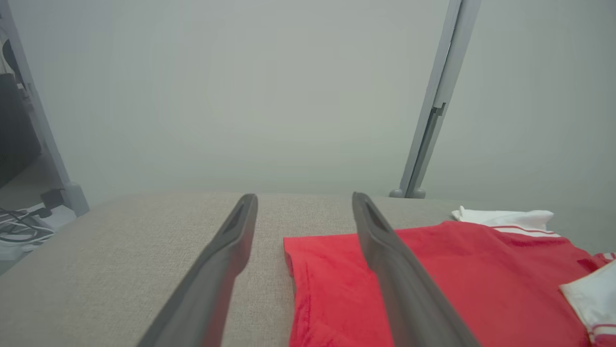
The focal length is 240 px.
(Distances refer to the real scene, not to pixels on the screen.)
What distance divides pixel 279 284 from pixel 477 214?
0.32 meters

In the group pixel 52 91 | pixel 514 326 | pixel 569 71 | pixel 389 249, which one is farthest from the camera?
pixel 569 71

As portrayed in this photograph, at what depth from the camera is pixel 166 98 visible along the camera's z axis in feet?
1.92

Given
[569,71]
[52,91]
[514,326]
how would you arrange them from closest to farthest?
[514,326], [52,91], [569,71]

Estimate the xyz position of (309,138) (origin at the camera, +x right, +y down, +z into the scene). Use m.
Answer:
(0.003, -0.093, 0.654)

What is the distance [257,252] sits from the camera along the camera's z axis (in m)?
0.28

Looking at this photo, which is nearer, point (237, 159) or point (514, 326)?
point (514, 326)

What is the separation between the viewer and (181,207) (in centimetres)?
36.9

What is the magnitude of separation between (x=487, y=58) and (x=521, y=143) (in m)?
0.29

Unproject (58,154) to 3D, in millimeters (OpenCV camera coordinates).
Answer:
(-678, -51, 626)

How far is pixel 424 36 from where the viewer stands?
1.851 feet

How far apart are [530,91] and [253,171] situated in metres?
0.79

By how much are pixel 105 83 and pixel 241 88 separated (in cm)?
32.1

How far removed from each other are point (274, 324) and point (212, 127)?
1.765 ft

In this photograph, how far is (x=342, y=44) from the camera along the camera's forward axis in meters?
0.56

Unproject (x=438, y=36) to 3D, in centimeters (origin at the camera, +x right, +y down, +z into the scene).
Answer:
(30.8, -32.3, 56.7)

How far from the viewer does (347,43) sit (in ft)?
1.84

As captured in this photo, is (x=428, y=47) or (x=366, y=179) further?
(x=366, y=179)

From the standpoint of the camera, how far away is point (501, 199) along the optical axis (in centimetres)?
77.4

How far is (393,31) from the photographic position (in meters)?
0.56

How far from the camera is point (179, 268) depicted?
0.25 meters

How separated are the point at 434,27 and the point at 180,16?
571 millimetres
